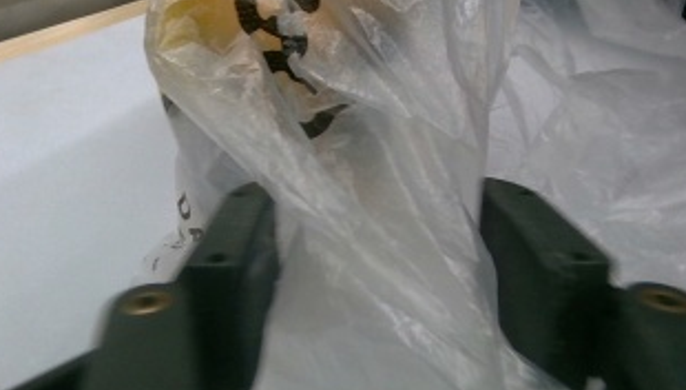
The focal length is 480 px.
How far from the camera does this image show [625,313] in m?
0.06

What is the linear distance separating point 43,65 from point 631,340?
1.324 feet

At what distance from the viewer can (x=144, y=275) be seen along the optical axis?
224 millimetres

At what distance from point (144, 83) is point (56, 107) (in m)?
0.06

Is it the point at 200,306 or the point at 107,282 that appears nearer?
the point at 200,306

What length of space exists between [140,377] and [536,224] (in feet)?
0.21

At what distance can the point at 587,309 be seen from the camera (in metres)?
0.07

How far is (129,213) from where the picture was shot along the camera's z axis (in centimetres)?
25.1

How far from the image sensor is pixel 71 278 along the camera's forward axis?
0.717 ft

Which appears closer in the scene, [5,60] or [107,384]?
[107,384]

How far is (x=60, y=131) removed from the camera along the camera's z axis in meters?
0.29

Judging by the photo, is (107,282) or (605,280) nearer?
(605,280)

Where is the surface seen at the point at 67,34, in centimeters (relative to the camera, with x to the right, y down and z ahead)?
(-23.4, -13.6, 39.7)

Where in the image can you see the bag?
[372,209]

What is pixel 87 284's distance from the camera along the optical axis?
21.7 cm

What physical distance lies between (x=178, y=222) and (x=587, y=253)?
0.715 feet

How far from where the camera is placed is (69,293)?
213 mm

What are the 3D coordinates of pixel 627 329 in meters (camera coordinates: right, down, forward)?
(0.036, 0.017, 0.062)
